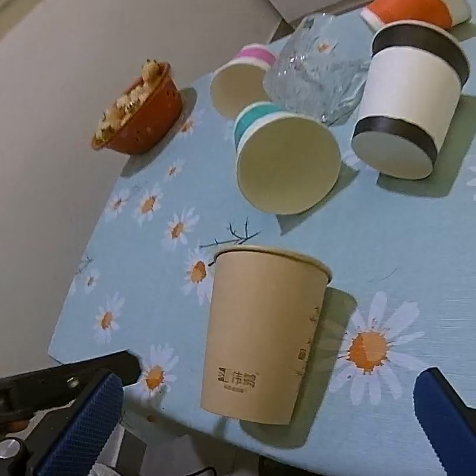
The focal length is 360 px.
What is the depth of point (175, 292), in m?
0.326
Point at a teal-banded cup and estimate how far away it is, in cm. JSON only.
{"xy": [288, 157], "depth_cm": 23.8}
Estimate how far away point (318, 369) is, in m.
0.207
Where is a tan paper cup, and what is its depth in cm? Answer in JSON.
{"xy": [268, 293], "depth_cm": 18.0}
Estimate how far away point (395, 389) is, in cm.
17.5
